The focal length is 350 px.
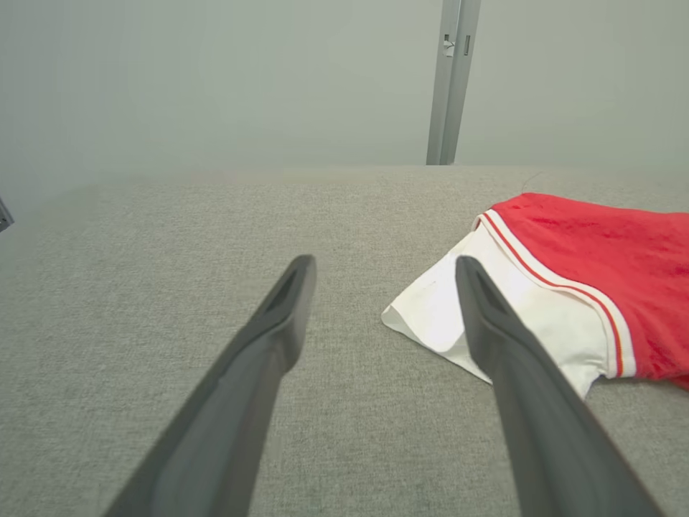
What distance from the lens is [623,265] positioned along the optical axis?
0.786 ft

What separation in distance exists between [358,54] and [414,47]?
0.329ft

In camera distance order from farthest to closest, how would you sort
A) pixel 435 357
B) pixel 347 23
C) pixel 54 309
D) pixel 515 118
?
pixel 515 118
pixel 347 23
pixel 54 309
pixel 435 357

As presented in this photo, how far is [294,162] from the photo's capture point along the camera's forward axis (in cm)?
73.7

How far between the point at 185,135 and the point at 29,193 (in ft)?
1.221

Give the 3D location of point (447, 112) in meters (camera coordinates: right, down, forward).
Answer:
(0.206, -0.292, 0.686)

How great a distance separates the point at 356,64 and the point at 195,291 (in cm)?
53.4

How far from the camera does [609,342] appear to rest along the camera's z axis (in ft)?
0.605

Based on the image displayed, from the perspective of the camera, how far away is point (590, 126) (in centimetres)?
71.8

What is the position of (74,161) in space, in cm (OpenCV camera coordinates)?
(-53.4, -19.1, 71.9)

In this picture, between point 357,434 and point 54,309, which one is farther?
point 54,309

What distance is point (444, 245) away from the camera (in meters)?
0.284

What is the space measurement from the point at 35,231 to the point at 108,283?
12.9 centimetres

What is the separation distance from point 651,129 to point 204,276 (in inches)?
38.71

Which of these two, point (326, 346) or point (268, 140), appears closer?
point (326, 346)

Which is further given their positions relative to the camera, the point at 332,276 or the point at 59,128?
the point at 59,128

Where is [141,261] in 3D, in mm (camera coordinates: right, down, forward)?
(-155, 2, 282)

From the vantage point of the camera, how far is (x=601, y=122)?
2.341 ft

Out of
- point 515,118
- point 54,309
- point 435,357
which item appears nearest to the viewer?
point 435,357

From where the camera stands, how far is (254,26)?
57.3 centimetres

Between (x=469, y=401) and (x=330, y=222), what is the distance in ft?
0.615

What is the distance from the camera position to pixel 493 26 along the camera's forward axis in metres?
0.586

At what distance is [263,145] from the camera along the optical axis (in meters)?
0.712
